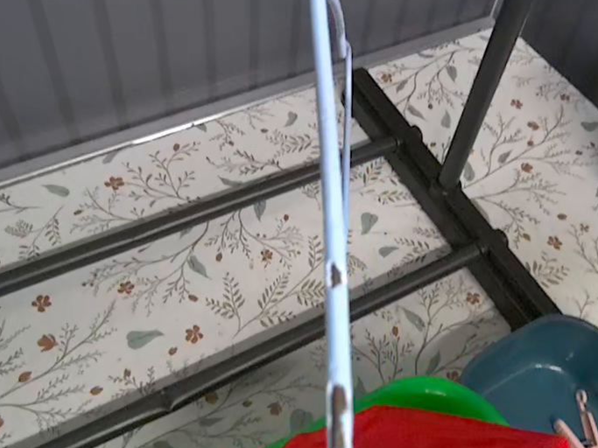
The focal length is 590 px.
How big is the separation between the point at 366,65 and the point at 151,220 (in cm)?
38.4

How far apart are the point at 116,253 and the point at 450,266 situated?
1.050ft

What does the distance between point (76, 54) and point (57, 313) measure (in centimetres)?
24.8

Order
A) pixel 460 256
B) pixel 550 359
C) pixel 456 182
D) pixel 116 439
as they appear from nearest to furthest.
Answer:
pixel 116 439 < pixel 550 359 < pixel 460 256 < pixel 456 182

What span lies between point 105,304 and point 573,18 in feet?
2.320

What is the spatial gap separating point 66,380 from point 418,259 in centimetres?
35.1

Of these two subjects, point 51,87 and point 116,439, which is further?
point 51,87

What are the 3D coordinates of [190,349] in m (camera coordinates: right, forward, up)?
(-0.097, 0.533, -0.107)

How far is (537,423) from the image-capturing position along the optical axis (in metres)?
0.509

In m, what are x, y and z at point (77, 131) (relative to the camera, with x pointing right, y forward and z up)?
(-0.248, 0.683, 0.096)

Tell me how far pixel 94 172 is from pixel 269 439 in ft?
1.083

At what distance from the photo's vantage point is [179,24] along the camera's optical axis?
0.654 meters

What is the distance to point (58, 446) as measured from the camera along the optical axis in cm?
44.7

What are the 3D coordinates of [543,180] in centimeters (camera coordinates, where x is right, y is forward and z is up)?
(29.3, 69.2, 4.7)

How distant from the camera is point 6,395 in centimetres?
49.6

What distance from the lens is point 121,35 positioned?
62.7 cm

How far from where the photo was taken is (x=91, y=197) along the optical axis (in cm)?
62.5

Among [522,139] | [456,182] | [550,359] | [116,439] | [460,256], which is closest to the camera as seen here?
[116,439]

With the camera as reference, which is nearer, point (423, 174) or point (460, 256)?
point (460, 256)

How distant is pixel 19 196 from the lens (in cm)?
61.7

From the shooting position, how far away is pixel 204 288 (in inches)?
22.51

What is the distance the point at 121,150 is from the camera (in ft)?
2.180

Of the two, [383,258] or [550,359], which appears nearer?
[550,359]
